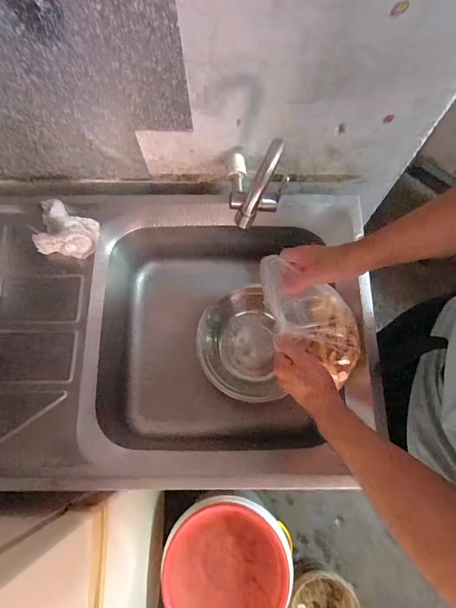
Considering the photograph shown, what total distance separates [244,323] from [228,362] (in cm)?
9.1

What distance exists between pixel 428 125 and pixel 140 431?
28.77 inches

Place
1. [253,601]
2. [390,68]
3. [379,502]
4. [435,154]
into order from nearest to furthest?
[379,502], [390,68], [253,601], [435,154]

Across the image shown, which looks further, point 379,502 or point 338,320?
point 338,320

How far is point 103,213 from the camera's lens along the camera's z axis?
0.655 m

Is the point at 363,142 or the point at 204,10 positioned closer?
the point at 204,10

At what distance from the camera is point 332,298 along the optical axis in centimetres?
55.8

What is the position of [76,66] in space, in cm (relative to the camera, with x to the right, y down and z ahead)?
(-19.4, -30.4, 44.2)

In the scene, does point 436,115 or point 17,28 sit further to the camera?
point 436,115

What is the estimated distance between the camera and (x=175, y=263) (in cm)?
78.4

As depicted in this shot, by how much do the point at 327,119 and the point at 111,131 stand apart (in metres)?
0.334

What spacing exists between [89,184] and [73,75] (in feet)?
0.801

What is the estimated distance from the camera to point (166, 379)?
0.761m

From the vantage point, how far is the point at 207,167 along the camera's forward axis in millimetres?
630

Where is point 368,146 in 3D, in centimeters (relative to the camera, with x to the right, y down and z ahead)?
(23.4, -26.1, 57.5)

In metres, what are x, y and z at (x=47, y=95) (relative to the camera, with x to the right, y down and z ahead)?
(-0.251, -0.290, 0.481)

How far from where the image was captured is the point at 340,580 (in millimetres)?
1031

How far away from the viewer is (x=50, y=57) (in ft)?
1.411

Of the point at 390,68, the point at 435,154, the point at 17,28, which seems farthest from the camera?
the point at 435,154

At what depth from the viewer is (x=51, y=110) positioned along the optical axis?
50.6 centimetres

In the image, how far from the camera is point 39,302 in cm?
60.8

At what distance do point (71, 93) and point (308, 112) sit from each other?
335 millimetres

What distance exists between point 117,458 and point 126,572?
2.525 feet
